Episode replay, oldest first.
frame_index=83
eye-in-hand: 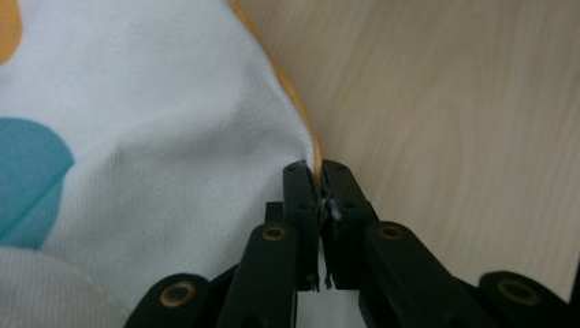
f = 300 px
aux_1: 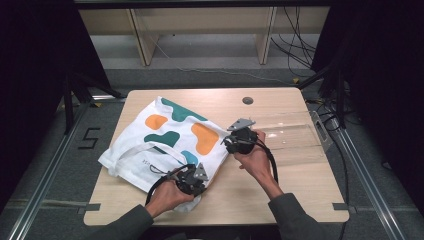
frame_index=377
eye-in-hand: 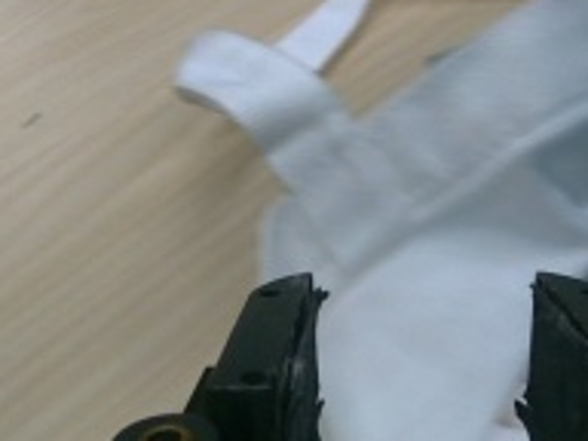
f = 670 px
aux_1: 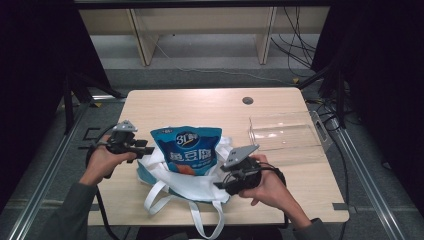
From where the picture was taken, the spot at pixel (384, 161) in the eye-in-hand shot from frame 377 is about 24.4 cm away.
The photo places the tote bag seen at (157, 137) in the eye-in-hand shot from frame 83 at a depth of 10.2 cm.
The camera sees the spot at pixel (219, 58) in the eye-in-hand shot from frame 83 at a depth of 11.5 cm.
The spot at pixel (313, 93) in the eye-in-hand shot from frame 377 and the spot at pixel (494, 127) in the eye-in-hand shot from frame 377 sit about 6.9 cm from each other.
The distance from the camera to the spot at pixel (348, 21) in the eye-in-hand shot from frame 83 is 13.9 cm.
